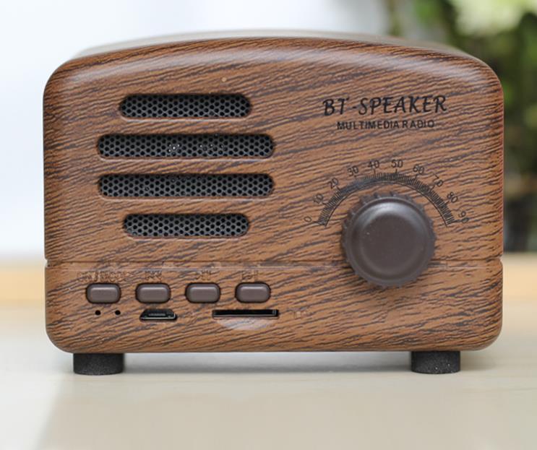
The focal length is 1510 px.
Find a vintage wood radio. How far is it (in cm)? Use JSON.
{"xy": [272, 198], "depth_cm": 29.4}
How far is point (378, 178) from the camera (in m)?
0.295
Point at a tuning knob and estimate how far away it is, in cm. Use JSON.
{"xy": [388, 240], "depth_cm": 28.9}
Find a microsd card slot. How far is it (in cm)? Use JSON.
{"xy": [246, 313], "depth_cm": 29.6}
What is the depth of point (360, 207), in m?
0.291
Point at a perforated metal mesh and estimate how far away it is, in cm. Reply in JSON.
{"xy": [186, 146], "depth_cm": 29.7}
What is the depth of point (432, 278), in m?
0.296
